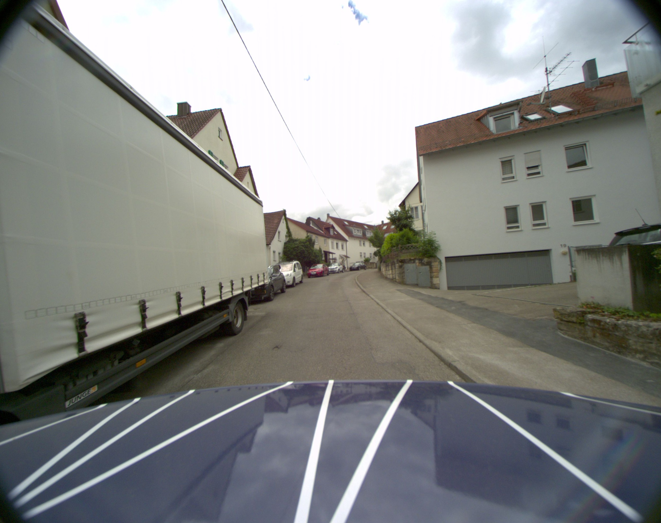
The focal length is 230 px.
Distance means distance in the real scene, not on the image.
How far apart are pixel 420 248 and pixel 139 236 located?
1335cm

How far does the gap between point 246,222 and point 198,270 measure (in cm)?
258

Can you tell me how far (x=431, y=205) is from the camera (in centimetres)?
1402

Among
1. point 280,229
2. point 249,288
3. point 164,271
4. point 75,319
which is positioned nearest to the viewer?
point 75,319

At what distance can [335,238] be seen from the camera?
42394mm

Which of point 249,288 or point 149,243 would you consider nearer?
point 149,243

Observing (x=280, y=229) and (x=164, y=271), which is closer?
(x=164, y=271)

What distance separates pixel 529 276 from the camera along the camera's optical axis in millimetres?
12346

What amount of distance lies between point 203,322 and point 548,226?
1591 cm

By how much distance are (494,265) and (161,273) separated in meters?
15.0

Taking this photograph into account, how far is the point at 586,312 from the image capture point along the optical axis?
3.78 metres

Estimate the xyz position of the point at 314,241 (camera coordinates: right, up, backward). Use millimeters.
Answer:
(-2230, 2892, -30268)

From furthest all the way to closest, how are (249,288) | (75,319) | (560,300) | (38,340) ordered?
(560,300) > (249,288) > (75,319) > (38,340)

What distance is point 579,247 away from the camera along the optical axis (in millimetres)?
11476

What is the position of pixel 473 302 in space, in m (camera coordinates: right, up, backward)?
(4.55, -1.24, -7.47)

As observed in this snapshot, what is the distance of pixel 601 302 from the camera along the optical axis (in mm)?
3559

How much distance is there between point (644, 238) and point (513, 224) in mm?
7985

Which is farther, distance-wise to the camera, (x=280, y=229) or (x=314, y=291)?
(x=280, y=229)

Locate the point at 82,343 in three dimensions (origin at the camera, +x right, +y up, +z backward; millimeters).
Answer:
(-2022, -642, -1882)

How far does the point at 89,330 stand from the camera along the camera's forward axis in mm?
1932

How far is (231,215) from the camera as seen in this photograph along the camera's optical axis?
5031 mm

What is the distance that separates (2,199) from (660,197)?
8.01 m

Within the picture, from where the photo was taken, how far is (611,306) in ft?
11.3
